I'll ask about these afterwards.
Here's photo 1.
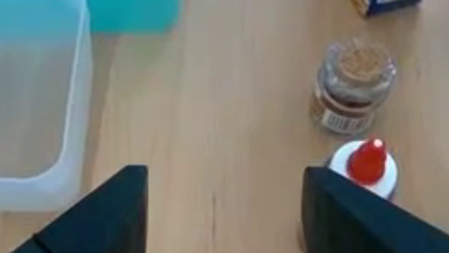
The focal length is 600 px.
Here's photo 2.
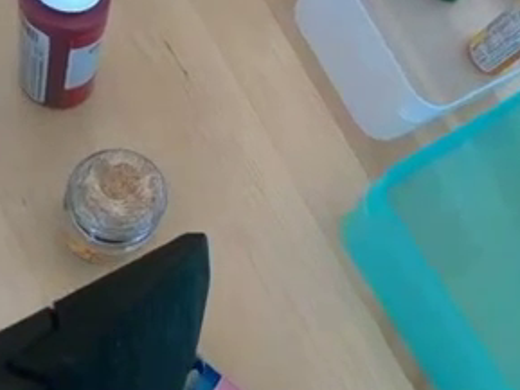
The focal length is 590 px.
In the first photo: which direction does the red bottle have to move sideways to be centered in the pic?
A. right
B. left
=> B
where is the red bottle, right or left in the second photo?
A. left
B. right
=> A
